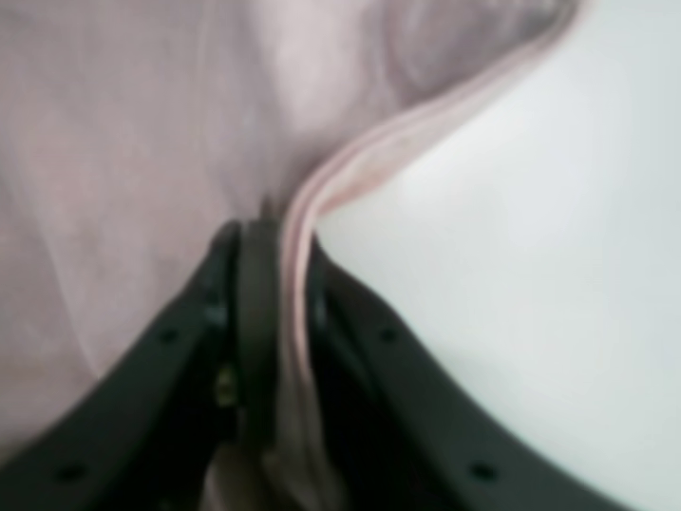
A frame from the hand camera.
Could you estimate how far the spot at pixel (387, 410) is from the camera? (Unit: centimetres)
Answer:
Roughly 7.0 centimetres from the viewpoint.
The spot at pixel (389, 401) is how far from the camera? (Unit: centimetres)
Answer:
That's 7.0 centimetres.
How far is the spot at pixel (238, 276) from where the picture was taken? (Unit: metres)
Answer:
Its depth is about 0.098 metres.
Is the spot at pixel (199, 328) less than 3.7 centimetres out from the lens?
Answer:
No.
